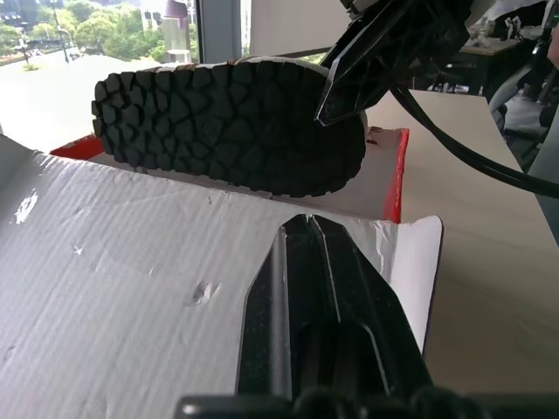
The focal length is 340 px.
the shoe @ 233,122 estimated length (inches): 6.2
the shoe @ 233,122 - width (inches): 2.5
depth at the shoe @ 233,122 (inches): 7.0
